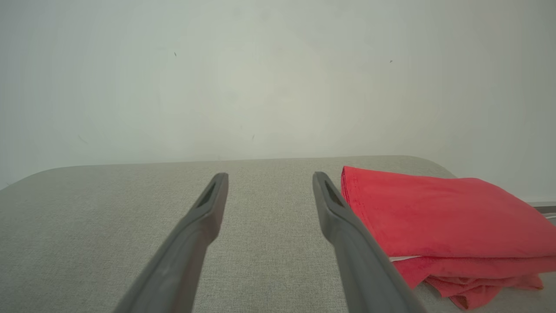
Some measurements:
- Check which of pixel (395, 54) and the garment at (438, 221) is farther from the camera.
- pixel (395, 54)
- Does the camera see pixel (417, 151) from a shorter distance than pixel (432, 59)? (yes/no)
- no
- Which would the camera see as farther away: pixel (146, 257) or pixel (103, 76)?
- pixel (103, 76)
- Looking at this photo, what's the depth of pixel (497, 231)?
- 7.3 inches
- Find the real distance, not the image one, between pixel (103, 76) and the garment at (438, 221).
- 30.8 inches
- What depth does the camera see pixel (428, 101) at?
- 20.7 inches
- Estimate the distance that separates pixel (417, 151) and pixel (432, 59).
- 9.3 inches
